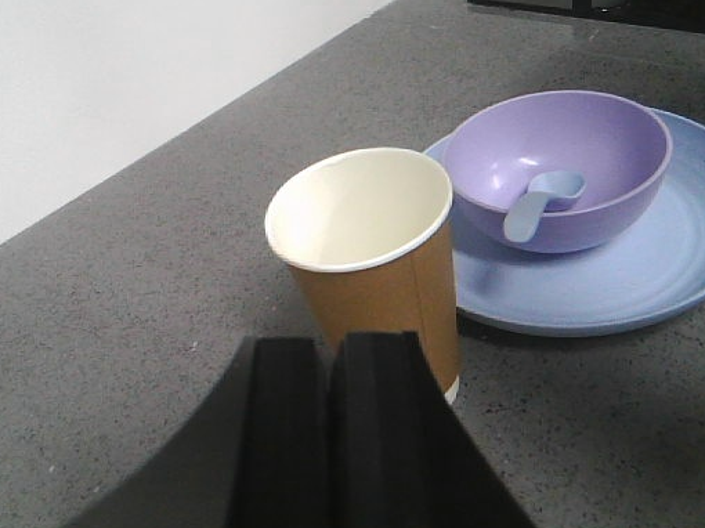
The spot at pixel (288,322) from the spot at pixel (243,40), distance, in cm? Digits only.
=> 38.5
Is it the case that the spot at pixel (194,527) lies farther from the camera than the spot at pixel (36,76)?
=> nope
Can you tell me which is farther away, the spot at pixel (376,158) or the spot at pixel (288,322)?
=> spot at pixel (288,322)
Need the closer of the spot at pixel (224,476) and the spot at pixel (243,40) to the camera.
=> spot at pixel (224,476)
distance from camera to the spot at pixel (349,431), in cm? Digits only.
=> 9.0
